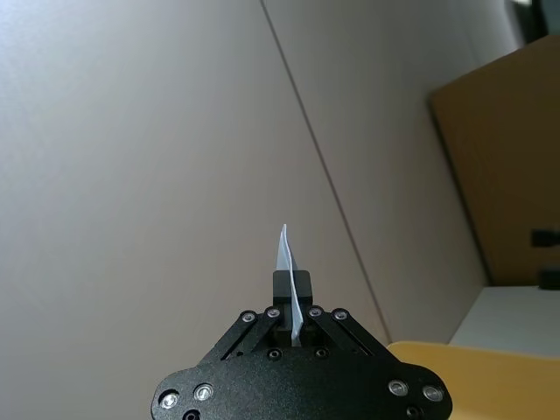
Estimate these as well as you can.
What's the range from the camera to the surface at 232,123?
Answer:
Estimated at 45.2 cm.
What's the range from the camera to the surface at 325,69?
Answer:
Estimated at 60.2 cm.
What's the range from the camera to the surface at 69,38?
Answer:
Estimated at 33.9 cm.
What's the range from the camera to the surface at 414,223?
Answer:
Estimated at 70.3 cm.
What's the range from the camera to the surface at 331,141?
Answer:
Estimated at 58.1 cm.
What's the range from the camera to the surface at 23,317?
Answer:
Estimated at 27.9 cm.
